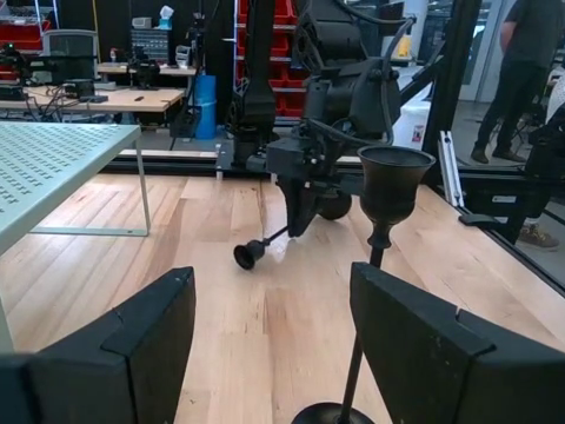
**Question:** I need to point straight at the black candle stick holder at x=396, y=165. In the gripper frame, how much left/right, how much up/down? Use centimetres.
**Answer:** right by 5.3 cm / up by 2.2 cm

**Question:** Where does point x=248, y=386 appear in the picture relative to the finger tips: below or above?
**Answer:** below

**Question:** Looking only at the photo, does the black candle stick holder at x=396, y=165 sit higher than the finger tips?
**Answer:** yes

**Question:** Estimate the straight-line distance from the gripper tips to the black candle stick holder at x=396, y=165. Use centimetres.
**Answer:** 8.1 cm

